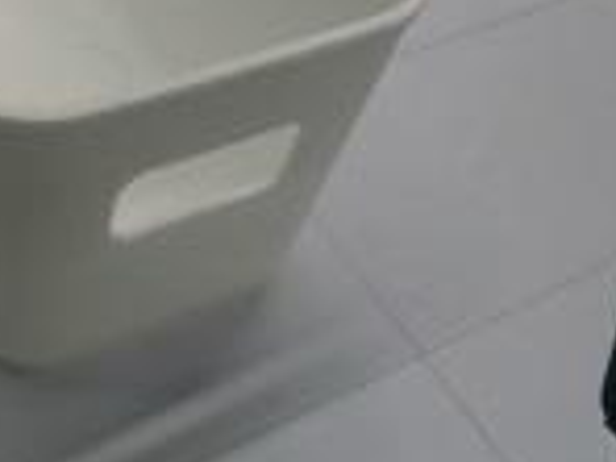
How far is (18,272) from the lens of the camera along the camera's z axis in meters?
0.168

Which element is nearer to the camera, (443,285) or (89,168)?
(89,168)

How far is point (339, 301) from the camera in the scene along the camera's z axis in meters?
0.243

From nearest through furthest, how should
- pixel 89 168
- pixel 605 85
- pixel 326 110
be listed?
pixel 89 168 < pixel 326 110 < pixel 605 85

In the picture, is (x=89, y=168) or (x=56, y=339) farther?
(x=56, y=339)

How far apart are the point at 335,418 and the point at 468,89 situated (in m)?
0.130

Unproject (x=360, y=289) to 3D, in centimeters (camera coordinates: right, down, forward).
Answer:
(1.3, 1.6, 24.8)

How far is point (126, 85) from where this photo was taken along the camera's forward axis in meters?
0.271

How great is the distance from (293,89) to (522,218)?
0.130 metres

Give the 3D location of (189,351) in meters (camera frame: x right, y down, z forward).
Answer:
(-0.030, 0.030, 0.223)

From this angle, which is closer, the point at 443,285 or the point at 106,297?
the point at 106,297

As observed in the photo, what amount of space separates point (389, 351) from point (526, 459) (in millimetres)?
41

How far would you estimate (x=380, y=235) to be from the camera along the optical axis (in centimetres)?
26.1

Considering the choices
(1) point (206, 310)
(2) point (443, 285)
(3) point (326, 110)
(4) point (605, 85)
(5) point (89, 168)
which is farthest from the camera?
(4) point (605, 85)

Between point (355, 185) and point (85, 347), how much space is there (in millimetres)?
98

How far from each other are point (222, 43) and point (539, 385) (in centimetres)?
12.1

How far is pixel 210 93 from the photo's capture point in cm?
15.0

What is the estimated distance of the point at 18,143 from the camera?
13.7 cm

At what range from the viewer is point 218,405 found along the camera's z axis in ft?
0.708

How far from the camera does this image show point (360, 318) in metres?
0.242

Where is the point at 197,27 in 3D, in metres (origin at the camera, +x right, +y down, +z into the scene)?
(-0.032, -0.057, 0.258)

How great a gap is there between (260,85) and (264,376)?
0.090 m

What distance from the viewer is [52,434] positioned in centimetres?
20.0
